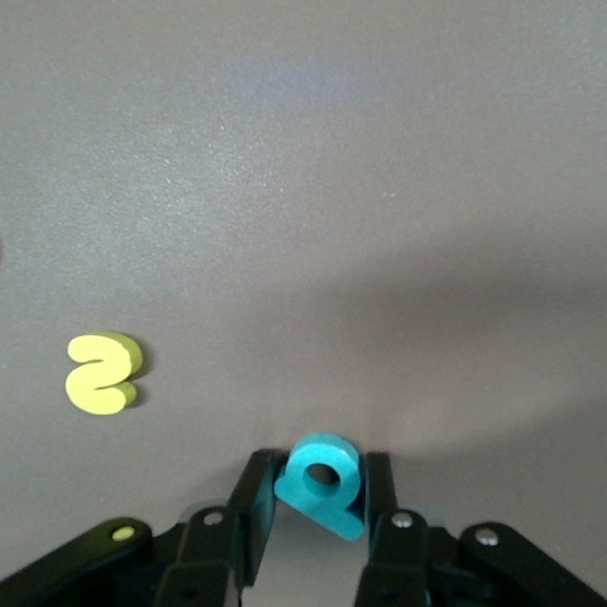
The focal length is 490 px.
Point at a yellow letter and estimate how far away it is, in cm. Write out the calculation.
Pixel: (99, 388)
Opposite edges: (101, 414), (107, 332)
Size in pixels = √((107 - 101)² + (414 - 332)²) = 82 px
True size ≈ 2.5 cm
Depth = focal length × true size / size in pixels = 490 × 2.5 / 82 = 14.9 cm
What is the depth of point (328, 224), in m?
0.15
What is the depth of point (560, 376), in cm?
15.0
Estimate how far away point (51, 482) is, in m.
0.16
